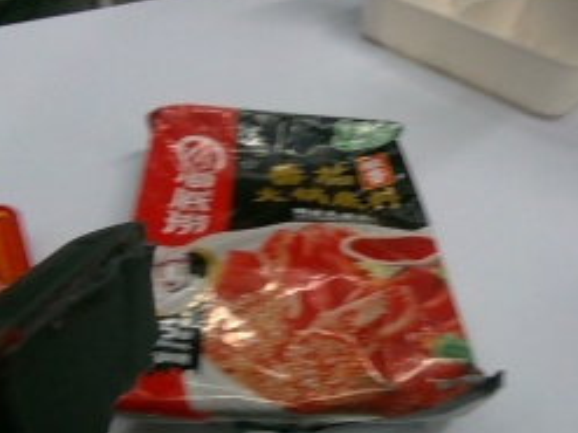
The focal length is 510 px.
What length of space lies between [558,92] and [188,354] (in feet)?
1.154

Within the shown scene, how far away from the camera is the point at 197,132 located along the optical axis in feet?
0.972

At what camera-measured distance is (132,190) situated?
289 millimetres

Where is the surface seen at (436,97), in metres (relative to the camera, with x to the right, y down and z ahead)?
(0.123, -0.099, 0.413)

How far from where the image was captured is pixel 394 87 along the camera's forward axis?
41.8 cm

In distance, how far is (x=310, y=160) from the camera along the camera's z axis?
0.983ft

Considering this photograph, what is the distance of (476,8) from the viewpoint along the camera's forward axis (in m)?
0.413

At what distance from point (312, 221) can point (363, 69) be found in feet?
0.809

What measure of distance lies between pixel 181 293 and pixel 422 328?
9.1 cm

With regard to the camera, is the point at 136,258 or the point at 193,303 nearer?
the point at 136,258

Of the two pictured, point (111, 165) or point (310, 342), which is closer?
point (310, 342)

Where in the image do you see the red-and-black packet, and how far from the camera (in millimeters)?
[300,263], 207 millimeters

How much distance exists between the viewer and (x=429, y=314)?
192 millimetres

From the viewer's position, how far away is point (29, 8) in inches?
79.31

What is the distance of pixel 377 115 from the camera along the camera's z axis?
37.9 cm

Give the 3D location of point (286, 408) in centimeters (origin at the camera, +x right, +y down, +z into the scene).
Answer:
(0.0, 6.1, 16.1)

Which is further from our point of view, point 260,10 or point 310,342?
point 260,10

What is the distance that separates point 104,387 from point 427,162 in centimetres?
29.4
